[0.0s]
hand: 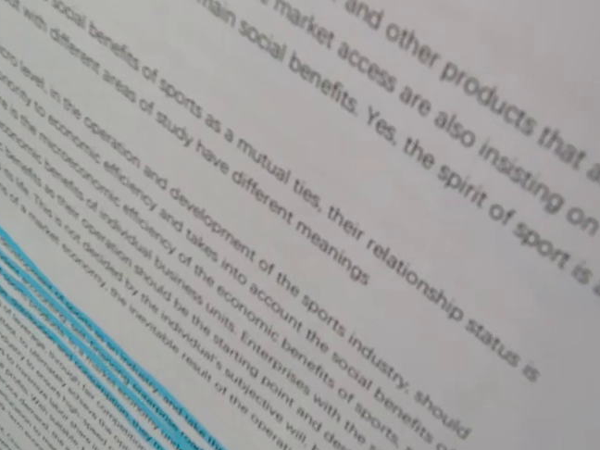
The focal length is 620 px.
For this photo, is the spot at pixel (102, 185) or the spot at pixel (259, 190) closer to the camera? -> spot at pixel (259, 190)
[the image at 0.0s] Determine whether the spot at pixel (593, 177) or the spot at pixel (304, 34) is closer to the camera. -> spot at pixel (593, 177)
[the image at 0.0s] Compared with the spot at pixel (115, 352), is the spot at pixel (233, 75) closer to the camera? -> yes
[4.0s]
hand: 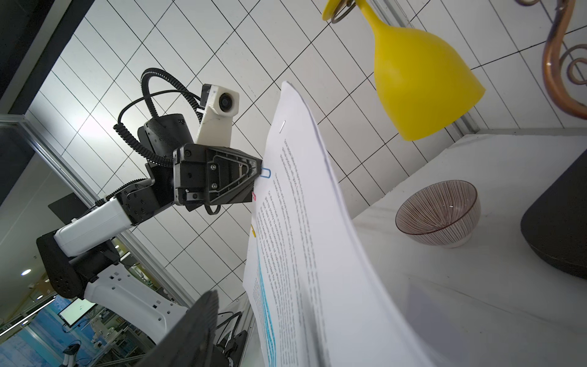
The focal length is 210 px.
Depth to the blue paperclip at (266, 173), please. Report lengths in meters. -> 0.203
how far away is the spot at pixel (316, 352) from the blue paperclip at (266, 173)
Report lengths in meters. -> 0.140
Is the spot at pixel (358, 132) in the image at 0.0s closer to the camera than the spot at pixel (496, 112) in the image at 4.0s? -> yes
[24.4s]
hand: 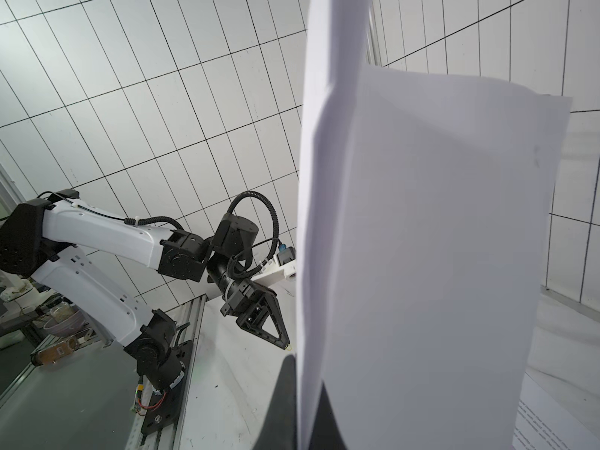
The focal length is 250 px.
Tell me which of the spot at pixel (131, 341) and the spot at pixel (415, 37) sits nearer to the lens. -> spot at pixel (131, 341)
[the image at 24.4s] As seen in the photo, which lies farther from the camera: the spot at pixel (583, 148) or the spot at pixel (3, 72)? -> spot at pixel (3, 72)
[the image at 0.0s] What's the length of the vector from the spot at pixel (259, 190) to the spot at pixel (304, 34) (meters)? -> 0.030
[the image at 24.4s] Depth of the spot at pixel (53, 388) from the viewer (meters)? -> 0.642
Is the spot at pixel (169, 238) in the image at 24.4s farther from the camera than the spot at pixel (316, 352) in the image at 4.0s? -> yes
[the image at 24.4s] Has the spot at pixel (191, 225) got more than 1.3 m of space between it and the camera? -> no
